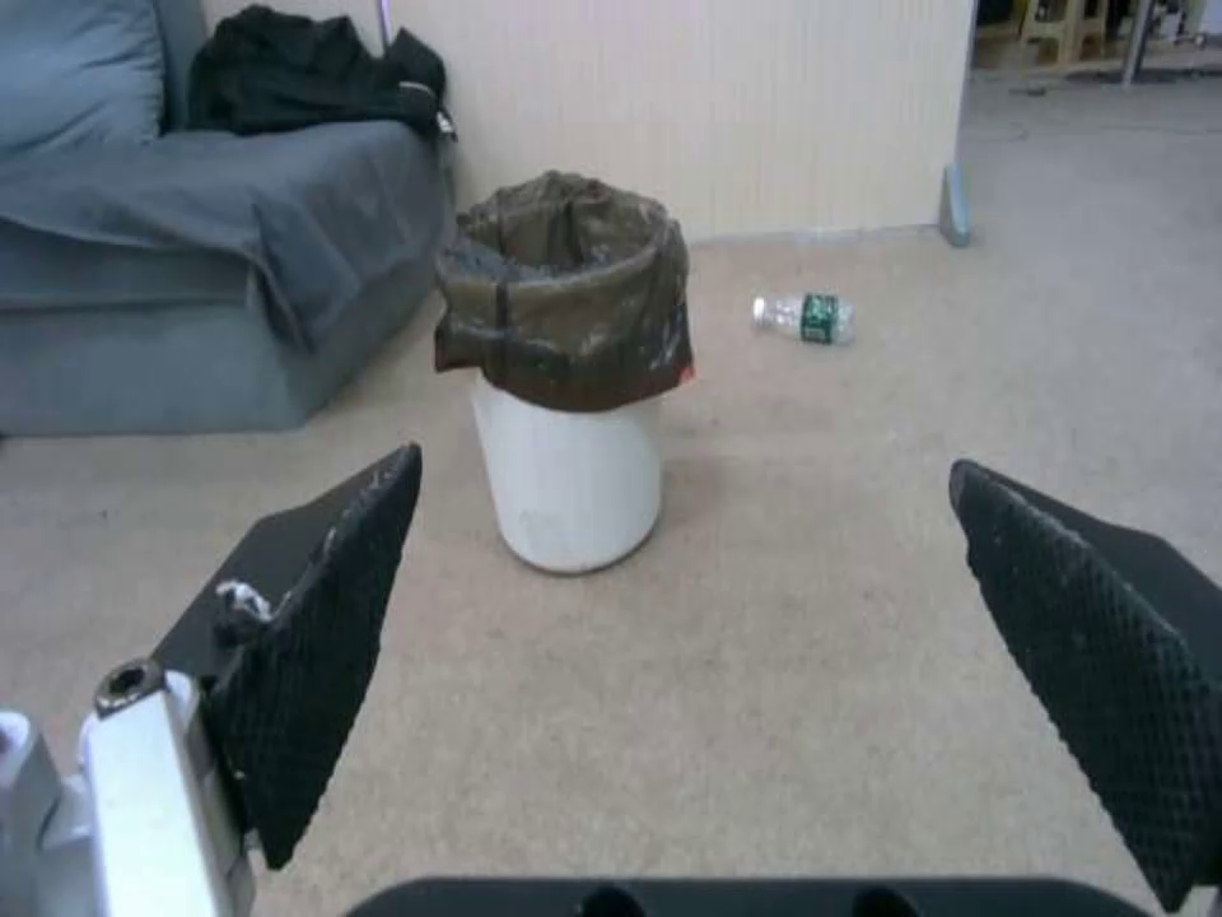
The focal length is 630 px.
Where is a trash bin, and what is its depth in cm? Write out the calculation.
Position in the image: (567, 424)
Edge pixels: (477, 377), (692, 366)
Span in pixels = √((692 - 477)² + (377 - 366)²) = 215 px
Physical span ≈ 21.0 cm
Distance = focal length × physical span / span in pixels = 630 × 21.0 / 215 = 61.5 cm
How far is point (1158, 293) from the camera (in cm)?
104.1
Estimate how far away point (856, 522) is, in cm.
68.4
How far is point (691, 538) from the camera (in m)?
0.693
